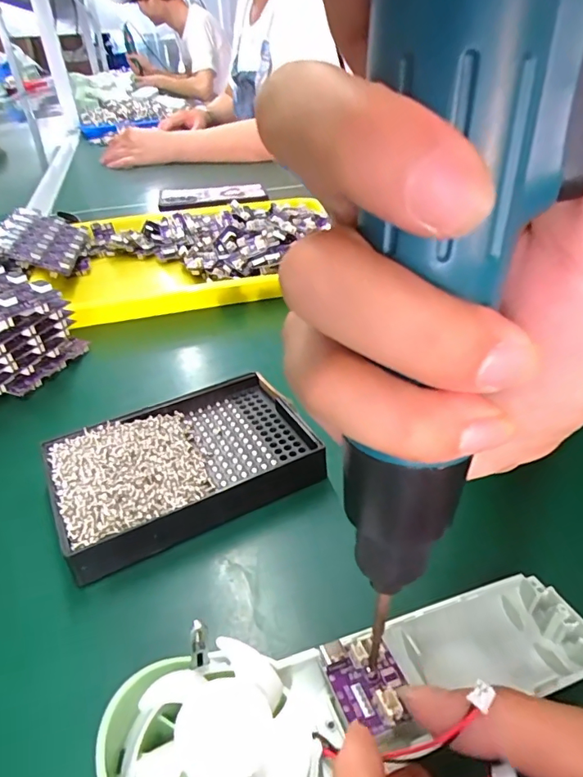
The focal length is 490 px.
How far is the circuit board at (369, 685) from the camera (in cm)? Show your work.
Edge pixels: (352, 638), (387, 732)
True size ≈ 3.3 cm
Size in the image = √((387 - 352)² + (732 - 638)²) = 100 px
Depth = focal length × true size / size in the image = 490 × 3.3 / 100 = 16.2 cm
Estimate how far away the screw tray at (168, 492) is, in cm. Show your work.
Edge pixels: (55, 528), (302, 419)
True size ≈ 15.2 cm
Size in the image = √((302 - 55)² + (528 - 419)²) = 270 px
Depth = focal length × true size / size in the image = 490 × 15.2 / 270 = 27.6 cm
